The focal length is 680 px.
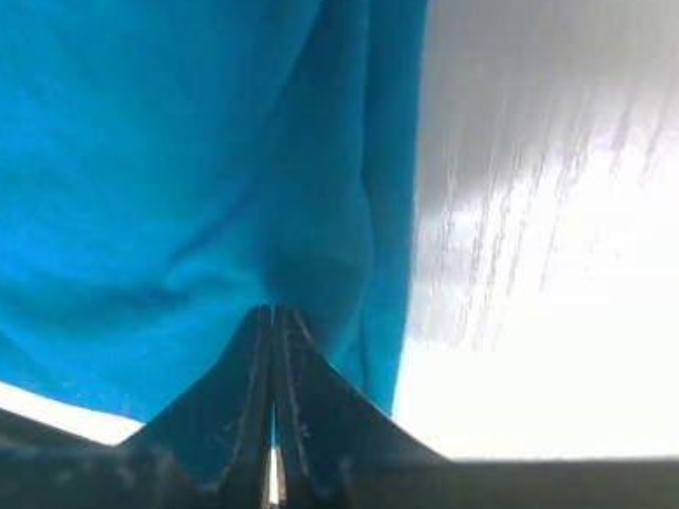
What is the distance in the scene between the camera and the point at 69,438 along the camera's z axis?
0.30 meters

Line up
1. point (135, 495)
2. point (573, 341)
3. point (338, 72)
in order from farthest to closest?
point (573, 341), point (338, 72), point (135, 495)

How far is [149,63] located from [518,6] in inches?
2.91

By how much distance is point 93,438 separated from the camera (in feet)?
0.95

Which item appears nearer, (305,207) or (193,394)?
(193,394)

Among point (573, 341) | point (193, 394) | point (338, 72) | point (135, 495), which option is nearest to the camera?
point (135, 495)

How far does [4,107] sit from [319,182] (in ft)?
0.26

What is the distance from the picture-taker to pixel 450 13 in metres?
0.12

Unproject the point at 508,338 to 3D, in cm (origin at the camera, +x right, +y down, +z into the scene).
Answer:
(4.1, 2.0, 17.2)

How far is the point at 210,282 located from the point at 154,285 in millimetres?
19

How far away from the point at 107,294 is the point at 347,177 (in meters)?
0.08

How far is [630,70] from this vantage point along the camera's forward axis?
118mm

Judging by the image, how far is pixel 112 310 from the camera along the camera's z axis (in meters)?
0.19

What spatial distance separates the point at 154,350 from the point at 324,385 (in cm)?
10.5

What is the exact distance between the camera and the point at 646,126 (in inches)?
4.86

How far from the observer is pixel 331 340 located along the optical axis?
16.6cm

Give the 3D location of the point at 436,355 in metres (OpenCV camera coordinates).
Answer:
(0.025, 0.027, 0.184)

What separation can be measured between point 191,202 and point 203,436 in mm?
88

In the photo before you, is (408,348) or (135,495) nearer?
(135,495)

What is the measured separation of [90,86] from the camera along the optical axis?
0.488 feet

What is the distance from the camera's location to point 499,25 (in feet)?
0.39

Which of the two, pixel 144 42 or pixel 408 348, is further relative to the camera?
pixel 408 348

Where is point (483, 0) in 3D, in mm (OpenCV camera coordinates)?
(24, -43, 117)
